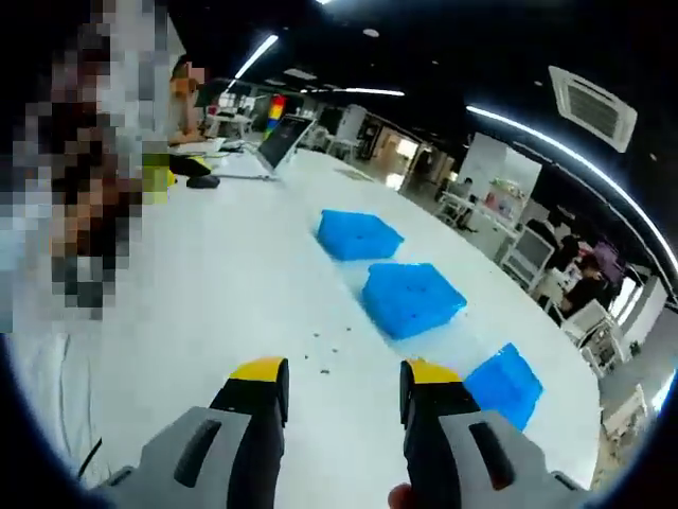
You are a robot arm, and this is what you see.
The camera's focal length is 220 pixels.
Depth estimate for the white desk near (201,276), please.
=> approx. 29.1 cm
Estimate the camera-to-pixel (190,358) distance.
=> approx. 18.7 cm
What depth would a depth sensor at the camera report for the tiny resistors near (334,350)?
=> approx. 27.3 cm
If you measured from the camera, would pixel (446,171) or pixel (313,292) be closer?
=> pixel (313,292)
